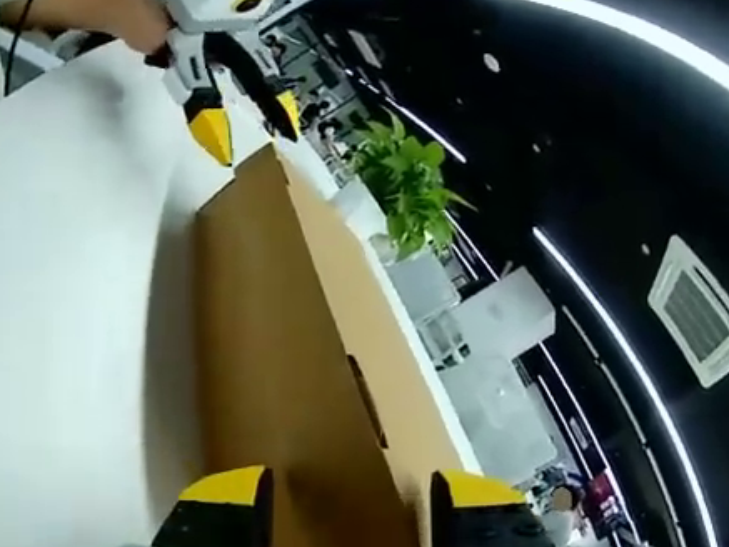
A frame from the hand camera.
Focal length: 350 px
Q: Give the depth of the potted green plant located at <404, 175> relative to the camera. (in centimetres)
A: Around 79.4 centimetres
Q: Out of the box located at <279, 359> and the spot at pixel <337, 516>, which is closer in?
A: The spot at pixel <337, 516>
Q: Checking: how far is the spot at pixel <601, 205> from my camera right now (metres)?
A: Around 2.684 metres
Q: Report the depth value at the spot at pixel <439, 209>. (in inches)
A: Around 32.9 inches
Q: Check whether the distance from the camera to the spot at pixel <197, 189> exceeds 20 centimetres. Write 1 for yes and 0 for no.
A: 1
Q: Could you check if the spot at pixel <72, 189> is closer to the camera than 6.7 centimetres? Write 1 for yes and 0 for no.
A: 0
